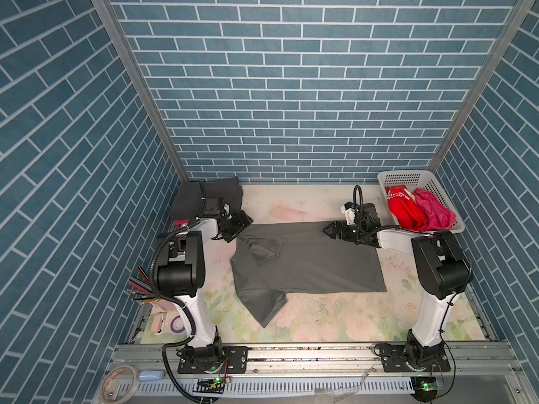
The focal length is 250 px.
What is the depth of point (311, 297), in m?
0.883
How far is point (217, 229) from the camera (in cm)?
75.5
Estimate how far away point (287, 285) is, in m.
0.905
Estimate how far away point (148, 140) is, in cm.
95.6
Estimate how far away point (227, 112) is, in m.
0.974
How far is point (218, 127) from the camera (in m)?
1.033
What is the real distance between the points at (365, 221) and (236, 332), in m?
0.556
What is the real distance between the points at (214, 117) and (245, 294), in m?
0.698
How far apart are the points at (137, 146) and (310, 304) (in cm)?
83.3
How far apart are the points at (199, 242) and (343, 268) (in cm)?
57.7
